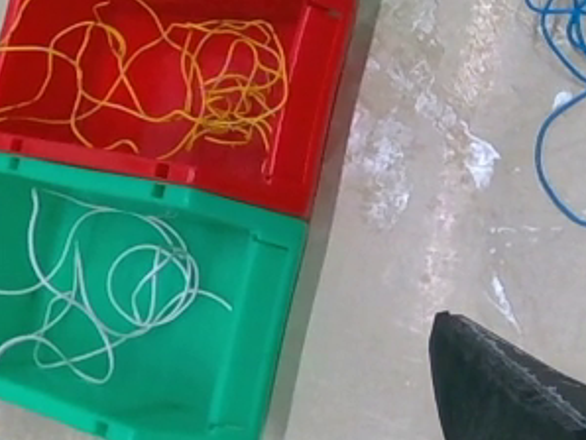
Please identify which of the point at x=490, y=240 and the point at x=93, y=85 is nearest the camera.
point at x=490, y=240

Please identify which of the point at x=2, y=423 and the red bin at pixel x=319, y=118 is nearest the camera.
red bin at pixel x=319, y=118

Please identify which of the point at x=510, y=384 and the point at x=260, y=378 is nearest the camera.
point at x=510, y=384

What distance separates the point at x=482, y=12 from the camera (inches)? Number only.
16

